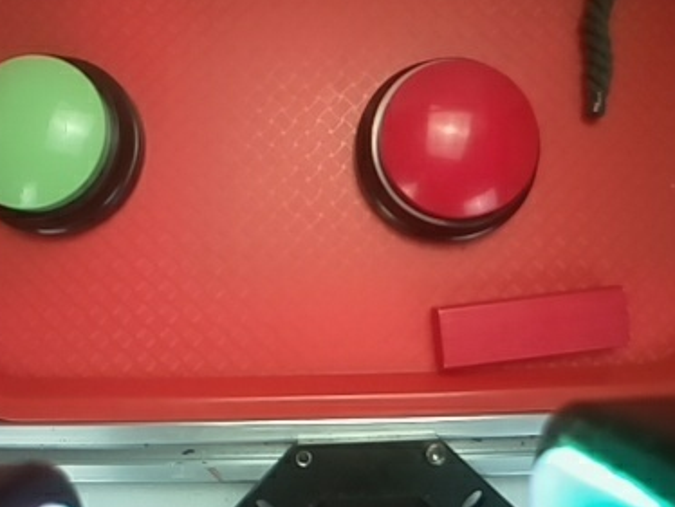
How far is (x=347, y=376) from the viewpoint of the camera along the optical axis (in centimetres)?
28.4

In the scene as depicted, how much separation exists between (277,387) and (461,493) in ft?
0.318

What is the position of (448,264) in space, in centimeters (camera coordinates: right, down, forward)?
(5.4, 0.5, 29.0)

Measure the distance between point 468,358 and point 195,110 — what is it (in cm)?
17.6

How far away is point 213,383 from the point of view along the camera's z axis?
278 millimetres

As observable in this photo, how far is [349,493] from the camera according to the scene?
262mm

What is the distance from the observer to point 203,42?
29.5 centimetres

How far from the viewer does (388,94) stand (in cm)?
27.1

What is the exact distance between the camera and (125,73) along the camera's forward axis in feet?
0.959

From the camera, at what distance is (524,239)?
293mm

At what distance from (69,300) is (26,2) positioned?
0.153m

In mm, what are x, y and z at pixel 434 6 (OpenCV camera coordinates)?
(48, -123, 301)

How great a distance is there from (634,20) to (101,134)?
26.8cm

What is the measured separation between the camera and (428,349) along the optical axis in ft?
0.940

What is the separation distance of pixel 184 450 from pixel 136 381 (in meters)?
0.040

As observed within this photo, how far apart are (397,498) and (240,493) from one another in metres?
0.075

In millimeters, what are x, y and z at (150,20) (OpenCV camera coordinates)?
(-93, -116, 295)

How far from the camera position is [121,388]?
27.3cm
